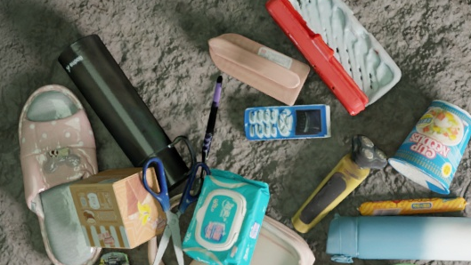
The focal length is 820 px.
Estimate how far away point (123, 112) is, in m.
1.13
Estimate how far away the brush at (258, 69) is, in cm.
116.5
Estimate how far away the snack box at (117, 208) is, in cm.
113.8
